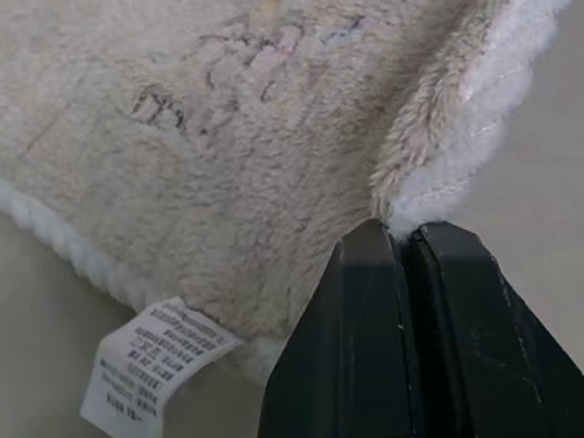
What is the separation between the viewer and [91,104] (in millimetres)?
154

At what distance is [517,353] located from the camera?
6.6cm

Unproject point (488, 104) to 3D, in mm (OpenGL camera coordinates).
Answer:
(29, 17, -94)

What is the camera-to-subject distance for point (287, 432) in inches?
2.41

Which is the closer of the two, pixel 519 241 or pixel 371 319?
pixel 371 319

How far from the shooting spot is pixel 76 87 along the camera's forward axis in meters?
0.157

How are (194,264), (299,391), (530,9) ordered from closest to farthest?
(299,391) → (530,9) → (194,264)

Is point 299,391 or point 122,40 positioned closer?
point 299,391

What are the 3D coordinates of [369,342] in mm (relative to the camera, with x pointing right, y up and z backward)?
(8, -13, -67)

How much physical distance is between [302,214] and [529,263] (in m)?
0.063

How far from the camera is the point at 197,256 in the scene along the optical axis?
5.09 inches

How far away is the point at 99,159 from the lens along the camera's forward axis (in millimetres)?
148

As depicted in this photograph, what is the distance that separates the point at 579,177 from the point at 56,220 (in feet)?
0.418

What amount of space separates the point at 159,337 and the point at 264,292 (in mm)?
21

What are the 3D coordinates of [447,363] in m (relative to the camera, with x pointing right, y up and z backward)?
(0.016, -0.015, -0.065)

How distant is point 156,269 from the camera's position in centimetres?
13.3

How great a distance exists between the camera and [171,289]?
0.425ft

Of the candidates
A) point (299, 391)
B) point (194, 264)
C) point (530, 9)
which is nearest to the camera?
point (299, 391)

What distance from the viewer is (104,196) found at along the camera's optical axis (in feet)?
0.475

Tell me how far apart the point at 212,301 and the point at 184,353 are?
0.43 inches

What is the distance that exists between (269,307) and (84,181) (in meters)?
0.057

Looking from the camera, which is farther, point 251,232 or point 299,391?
point 251,232
